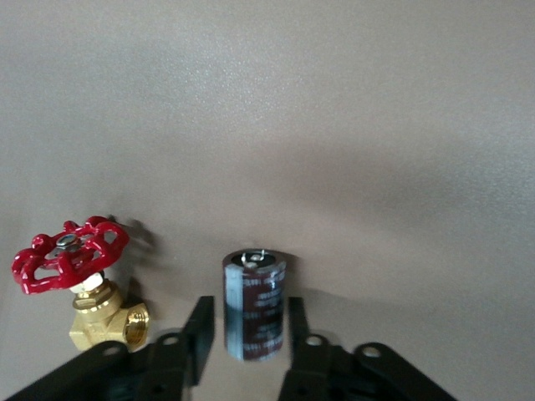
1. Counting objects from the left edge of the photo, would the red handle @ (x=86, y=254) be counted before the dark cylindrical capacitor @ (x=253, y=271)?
yes
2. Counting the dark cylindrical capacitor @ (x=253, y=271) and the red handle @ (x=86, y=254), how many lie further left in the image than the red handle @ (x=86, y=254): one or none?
none
